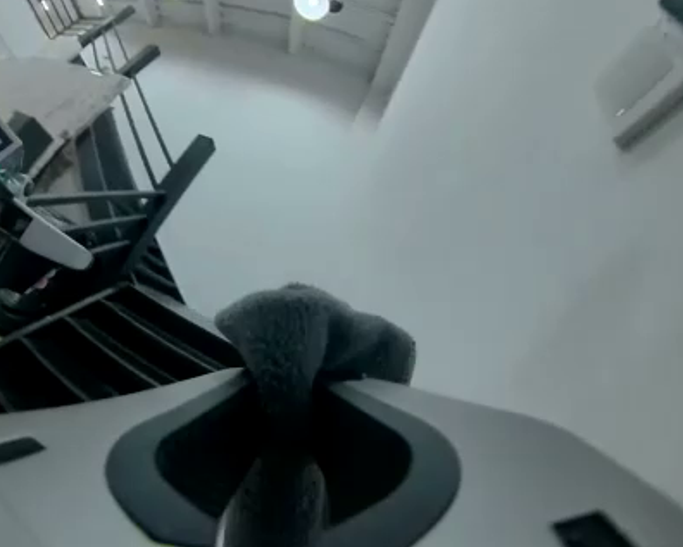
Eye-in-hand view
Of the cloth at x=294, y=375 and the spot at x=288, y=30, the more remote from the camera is the spot at x=288, y=30.
